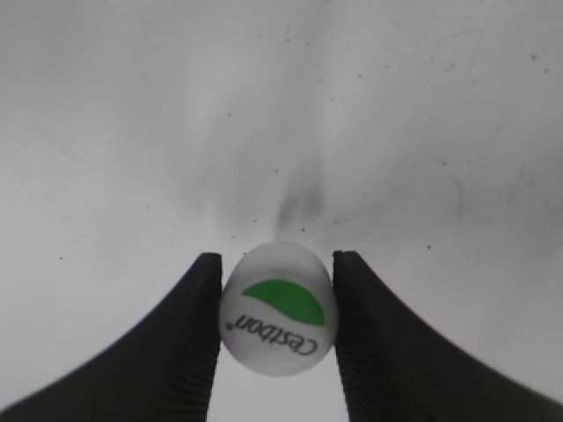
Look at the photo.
the cap at 279,308 grasp width = 1 in
